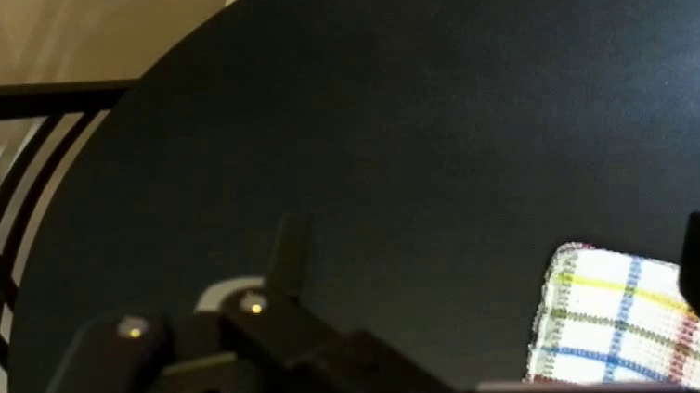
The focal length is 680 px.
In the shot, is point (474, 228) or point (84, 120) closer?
point (474, 228)

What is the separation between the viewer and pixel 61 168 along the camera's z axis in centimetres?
77.4

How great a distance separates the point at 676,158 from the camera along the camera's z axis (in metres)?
0.46

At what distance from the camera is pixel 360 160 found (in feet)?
1.72

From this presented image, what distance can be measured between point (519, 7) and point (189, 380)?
41.2cm

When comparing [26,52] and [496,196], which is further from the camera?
[26,52]

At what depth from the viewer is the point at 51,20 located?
2.695ft

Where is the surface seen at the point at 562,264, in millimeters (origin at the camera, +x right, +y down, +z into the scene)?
(155, 50, 492)

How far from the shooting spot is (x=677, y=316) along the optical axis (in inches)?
18.55

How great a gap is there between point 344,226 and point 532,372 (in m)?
0.18

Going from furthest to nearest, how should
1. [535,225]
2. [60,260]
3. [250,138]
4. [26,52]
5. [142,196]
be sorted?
[26,52], [60,260], [142,196], [250,138], [535,225]

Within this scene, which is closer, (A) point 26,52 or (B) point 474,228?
(B) point 474,228

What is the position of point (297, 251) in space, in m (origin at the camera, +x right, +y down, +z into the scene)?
(-0.011, 0.011, 0.140)

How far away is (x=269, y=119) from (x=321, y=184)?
66 mm

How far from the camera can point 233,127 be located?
54.6cm

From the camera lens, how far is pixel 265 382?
108mm

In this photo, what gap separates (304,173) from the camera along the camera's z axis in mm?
539

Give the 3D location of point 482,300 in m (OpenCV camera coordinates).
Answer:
(0.102, 0.080, 0.520)

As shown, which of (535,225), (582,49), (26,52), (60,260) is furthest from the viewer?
(26,52)

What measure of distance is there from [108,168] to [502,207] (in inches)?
13.16

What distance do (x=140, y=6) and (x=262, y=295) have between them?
3.151 ft

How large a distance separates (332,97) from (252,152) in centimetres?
8.2

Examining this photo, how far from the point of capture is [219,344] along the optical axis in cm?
11.5
